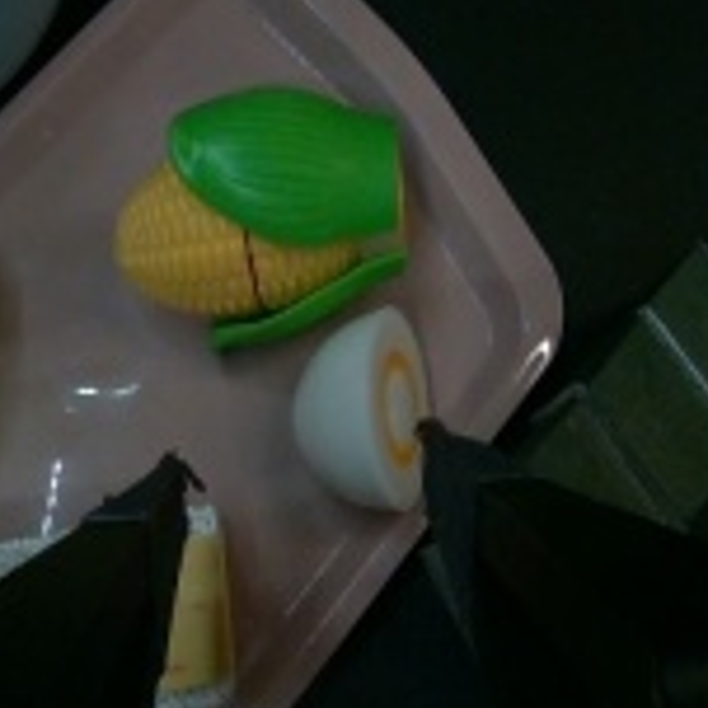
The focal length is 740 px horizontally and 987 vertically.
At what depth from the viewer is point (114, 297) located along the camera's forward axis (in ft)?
0.72

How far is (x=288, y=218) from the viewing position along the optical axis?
19.5cm

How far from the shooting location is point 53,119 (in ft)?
0.73

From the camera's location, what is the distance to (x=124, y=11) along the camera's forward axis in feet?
0.74

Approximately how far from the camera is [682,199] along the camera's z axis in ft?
0.80

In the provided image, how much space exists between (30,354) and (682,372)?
18.4 centimetres

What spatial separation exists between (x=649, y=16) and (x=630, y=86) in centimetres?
2.1

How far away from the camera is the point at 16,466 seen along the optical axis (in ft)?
0.68

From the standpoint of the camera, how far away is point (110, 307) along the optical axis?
0.713ft

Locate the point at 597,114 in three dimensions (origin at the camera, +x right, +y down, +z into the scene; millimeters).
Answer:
(79, -59, 248)

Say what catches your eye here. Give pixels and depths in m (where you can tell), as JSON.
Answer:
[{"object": "pink tray", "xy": [443, 157], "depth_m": 0.221}, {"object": "corn cob", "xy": [246, 213], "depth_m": 0.194}, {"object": "cheese wedge", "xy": [180, 602]}]

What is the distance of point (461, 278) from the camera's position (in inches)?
8.93

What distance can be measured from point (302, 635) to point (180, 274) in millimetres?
80

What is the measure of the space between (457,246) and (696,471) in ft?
0.26

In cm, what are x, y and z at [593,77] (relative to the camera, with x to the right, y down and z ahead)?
(7.9, -6.9, 25.0)
